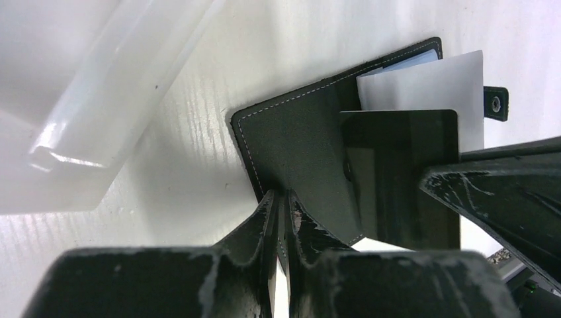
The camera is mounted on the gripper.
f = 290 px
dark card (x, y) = (400, 172)
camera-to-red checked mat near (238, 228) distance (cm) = No red checked mat visible
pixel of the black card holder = (298, 139)
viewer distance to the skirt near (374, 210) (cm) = Not in the image
